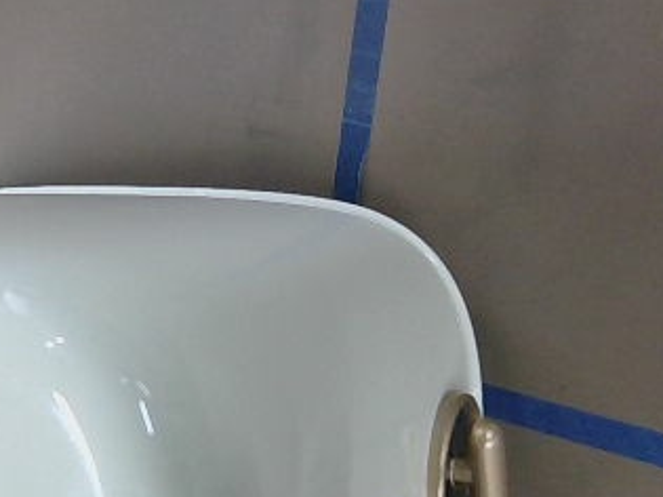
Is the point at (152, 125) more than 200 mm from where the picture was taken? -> Yes.
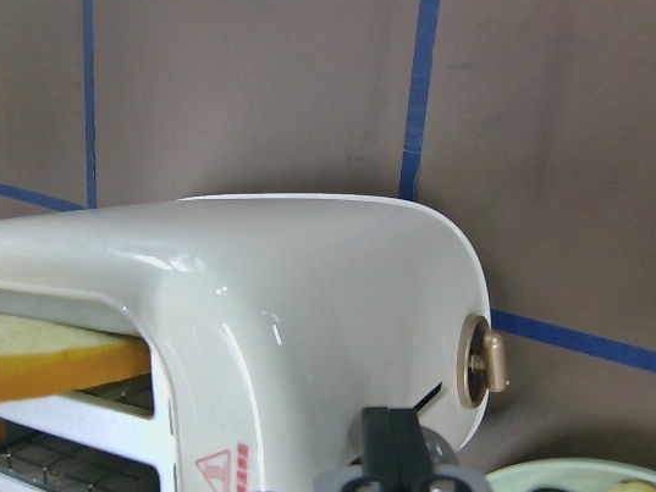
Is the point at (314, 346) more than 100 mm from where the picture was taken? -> Yes.
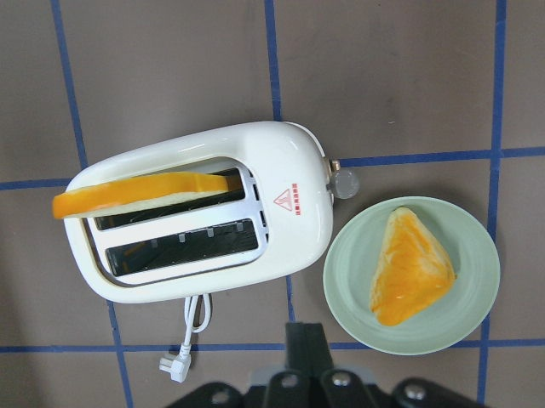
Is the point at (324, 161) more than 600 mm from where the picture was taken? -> No.
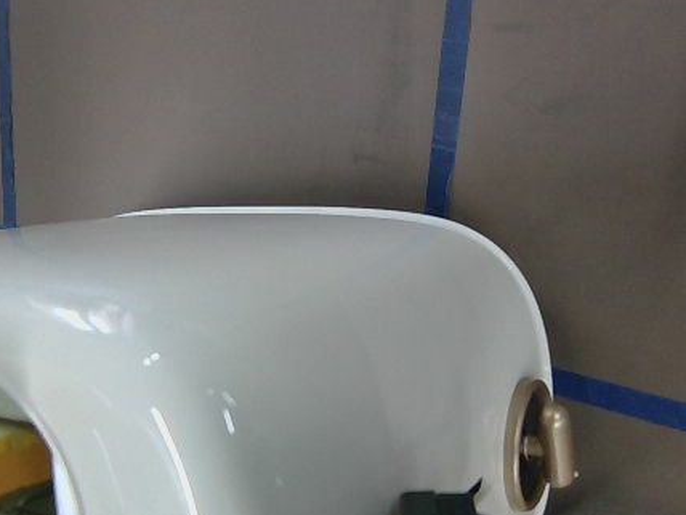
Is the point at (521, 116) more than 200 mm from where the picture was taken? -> Yes.
